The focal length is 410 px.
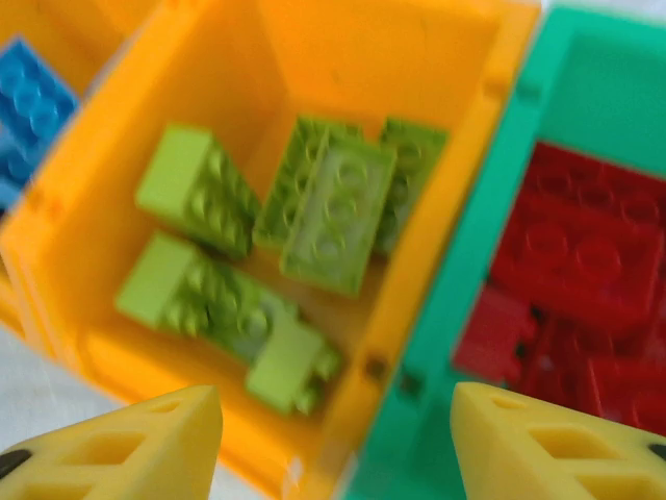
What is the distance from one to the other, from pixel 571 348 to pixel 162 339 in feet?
0.512

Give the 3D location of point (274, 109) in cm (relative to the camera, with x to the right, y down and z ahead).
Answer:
(-2.8, -7.4, 21.3)

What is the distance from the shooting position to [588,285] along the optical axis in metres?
0.132

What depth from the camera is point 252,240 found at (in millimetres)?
186

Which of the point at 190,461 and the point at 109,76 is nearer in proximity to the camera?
the point at 190,461

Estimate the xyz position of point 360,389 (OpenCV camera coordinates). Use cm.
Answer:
(0.8, 3.4, 10.1)

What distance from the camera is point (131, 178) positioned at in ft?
0.485

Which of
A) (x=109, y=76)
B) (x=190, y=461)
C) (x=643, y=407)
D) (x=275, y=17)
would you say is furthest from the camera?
(x=275, y=17)

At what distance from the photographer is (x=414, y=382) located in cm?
9.9

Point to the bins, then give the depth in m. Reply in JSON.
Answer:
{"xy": [432, 260], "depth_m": 0.108}

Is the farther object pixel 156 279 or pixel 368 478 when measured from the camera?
pixel 156 279

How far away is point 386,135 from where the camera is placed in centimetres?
19.3

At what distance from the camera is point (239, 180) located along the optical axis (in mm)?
161

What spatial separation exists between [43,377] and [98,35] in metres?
0.194

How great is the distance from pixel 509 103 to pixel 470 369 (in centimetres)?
8.7

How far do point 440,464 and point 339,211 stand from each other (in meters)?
0.104

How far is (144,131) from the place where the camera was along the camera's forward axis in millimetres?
145

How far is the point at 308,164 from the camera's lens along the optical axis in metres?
0.186
